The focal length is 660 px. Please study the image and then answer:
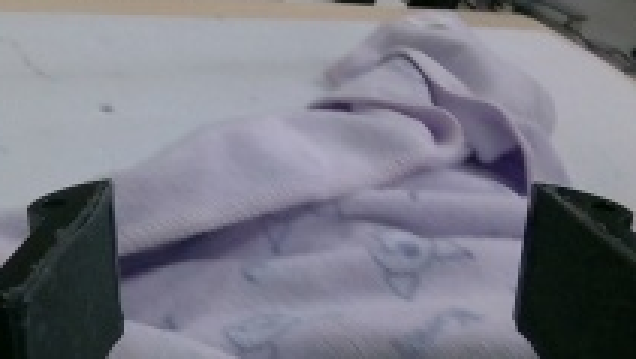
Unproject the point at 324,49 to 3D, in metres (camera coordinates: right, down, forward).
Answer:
(0.002, -0.085, 0.434)

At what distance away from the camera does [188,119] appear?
12.00 inches

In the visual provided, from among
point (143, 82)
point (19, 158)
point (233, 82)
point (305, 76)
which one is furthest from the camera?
point (305, 76)

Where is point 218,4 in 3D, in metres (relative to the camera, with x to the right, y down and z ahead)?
(-0.071, -0.123, 0.459)

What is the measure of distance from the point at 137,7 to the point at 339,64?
0.422 ft

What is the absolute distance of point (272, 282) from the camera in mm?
195

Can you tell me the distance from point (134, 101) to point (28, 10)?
94mm

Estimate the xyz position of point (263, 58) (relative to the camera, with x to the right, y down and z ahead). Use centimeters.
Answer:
(-3.3, -7.1, 38.8)

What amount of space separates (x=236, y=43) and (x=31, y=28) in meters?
0.120

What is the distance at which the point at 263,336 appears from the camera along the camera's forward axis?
0.175m

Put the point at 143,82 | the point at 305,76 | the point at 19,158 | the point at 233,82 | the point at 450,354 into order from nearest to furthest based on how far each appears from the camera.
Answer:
the point at 450,354 → the point at 19,158 → the point at 143,82 → the point at 233,82 → the point at 305,76

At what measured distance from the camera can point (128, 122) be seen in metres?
0.285

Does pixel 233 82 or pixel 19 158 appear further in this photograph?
pixel 233 82

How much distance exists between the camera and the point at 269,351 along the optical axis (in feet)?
0.566

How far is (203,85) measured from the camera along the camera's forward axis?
335 mm

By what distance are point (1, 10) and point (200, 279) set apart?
8.55 inches

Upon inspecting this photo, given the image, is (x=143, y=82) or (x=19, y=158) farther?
(x=143, y=82)

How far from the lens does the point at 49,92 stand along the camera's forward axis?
0.282 m

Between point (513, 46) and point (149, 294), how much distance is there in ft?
1.598

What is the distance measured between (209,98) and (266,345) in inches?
7.14

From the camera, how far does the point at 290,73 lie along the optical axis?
386 mm

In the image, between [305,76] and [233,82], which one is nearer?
[233,82]

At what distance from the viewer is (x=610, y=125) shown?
51.7 centimetres
